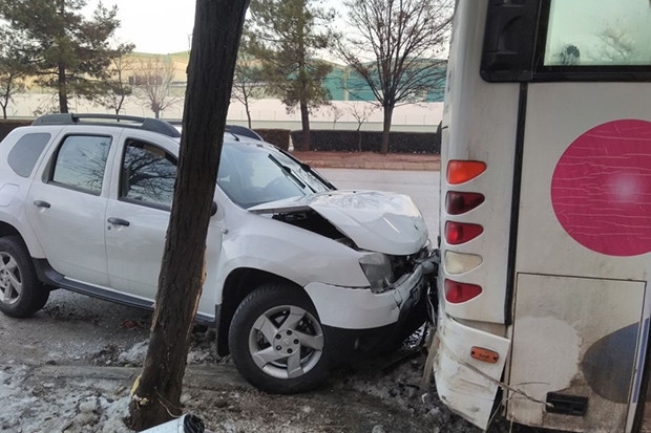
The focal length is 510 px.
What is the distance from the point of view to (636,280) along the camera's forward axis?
7.73 ft

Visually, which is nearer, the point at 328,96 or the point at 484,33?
the point at 484,33

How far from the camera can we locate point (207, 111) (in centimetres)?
249

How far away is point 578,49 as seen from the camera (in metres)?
2.33

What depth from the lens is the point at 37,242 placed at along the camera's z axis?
4750 mm

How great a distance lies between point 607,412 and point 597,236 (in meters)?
0.90

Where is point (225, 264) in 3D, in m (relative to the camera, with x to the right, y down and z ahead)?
(-0.70, 0.34, 3.56)

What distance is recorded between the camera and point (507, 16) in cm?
236

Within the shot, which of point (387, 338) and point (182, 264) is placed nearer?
point (182, 264)

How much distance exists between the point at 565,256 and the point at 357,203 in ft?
5.90

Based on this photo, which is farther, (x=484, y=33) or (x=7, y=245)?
(x=7, y=245)

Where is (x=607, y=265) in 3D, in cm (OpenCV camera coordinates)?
(132, 23, 238)

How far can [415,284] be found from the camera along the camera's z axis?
3.66 meters

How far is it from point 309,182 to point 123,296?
6.35 feet

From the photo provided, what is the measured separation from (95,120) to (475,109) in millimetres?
3874

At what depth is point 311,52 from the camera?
24.3 meters

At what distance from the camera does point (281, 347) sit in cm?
350

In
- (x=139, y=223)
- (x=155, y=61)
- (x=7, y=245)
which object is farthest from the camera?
(x=155, y=61)

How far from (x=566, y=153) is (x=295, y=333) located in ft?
6.72

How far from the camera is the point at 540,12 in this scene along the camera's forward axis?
2328 millimetres

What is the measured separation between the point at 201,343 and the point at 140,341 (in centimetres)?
57

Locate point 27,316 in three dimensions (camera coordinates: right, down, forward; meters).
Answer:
(-2.93, 0.98, 5.00)

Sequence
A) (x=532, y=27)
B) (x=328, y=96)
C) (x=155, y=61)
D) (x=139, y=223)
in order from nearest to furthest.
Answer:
(x=532, y=27) < (x=139, y=223) < (x=328, y=96) < (x=155, y=61)
